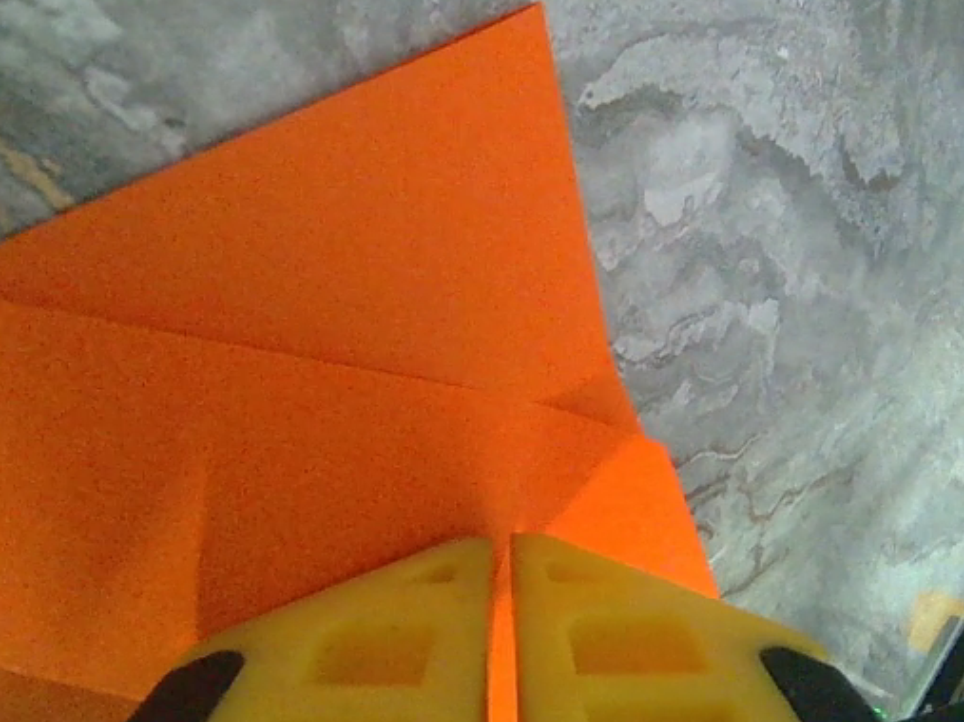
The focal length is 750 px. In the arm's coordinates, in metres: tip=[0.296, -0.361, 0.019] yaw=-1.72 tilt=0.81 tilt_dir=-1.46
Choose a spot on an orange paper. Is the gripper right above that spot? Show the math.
Orange paper: pixel (310, 356)
Where the gripper would land: (479, 565)
Error right in the image ≈ -0.023 m
Error up in the image ≈ 0.035 m
Image right, in the arm's axes = (cos(yaw), sin(yaw)) = (cos(-1.72), sin(-1.72)) = (-0.149, -0.989)
Image up, in the arm's axes = (-sin(yaw), cos(yaw)) = (0.989, -0.149)
Move = error right × image right + error up × image up = -0.023 × (-0.149, -0.989) + 0.035 × (0.989, -0.149) = (0.038, 0.018) m
New position = tip + move = (0.296, -0.361) + (0.038, 0.018) = (0.334, -0.343) m
Distance to move = √(0.038² + 0.018²) = 0.042 m
Lined up (within 0.02 m)? 0.042 ≥ 0.02, so no
